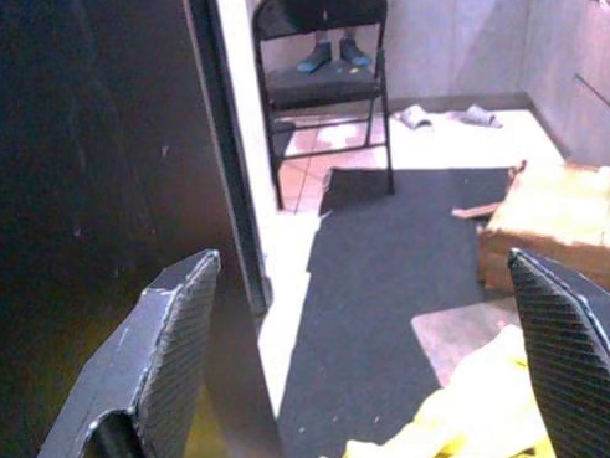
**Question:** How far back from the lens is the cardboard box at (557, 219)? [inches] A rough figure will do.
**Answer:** ~42 in.

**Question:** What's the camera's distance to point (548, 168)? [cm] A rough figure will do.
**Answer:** ~120 cm.

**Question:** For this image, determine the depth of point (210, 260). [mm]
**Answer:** ~106 mm.

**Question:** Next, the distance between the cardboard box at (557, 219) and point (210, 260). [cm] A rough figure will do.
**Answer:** ~110 cm.

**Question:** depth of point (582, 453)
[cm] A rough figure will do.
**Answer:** ~8 cm.

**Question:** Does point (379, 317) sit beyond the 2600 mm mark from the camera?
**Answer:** No.

